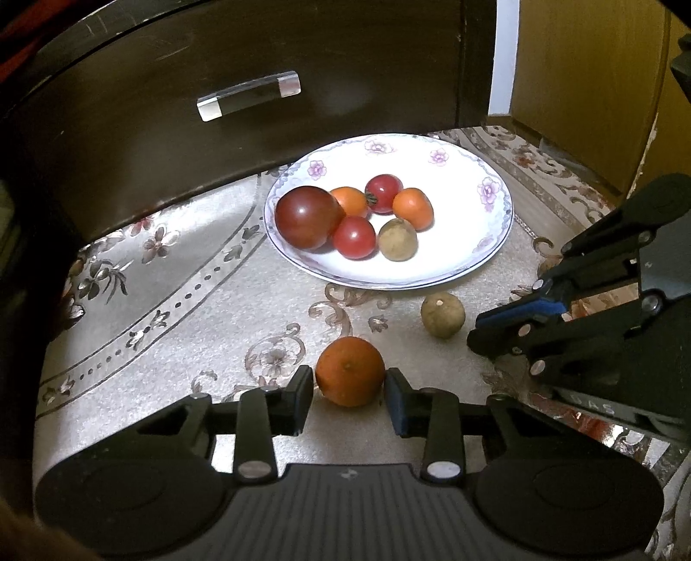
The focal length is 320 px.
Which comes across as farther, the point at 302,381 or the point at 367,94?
the point at 367,94

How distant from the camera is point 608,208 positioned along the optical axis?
0.773 feet

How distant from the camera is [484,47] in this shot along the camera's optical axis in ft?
0.808

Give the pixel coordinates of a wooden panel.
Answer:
[579,86]

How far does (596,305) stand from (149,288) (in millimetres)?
344

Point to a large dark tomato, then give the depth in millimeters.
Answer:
[308, 216], 191 millimeters

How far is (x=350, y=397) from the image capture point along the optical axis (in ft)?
0.475

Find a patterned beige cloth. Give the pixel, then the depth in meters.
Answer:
[182,302], 0.217 meters

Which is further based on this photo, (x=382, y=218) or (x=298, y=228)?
(x=382, y=218)

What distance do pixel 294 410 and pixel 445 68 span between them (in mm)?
345

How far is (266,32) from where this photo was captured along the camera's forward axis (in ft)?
0.634

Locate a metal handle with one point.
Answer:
[248, 95]

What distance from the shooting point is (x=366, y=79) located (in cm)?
25.7

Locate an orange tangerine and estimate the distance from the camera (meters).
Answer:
[350,378], 0.143 meters

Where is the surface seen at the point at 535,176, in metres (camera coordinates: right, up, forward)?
(0.191, 0.124, 0.270)

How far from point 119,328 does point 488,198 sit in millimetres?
303

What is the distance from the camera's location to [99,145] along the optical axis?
20.4 cm

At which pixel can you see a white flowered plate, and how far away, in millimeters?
[488,242], 187 millimeters

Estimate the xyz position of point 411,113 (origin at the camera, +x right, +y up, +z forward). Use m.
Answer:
(0.068, 0.198, 0.298)

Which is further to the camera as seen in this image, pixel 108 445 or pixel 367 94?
pixel 367 94

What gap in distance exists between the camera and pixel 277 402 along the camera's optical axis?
0.109m

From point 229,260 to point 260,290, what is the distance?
0.146 ft

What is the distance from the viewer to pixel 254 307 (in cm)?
21.0
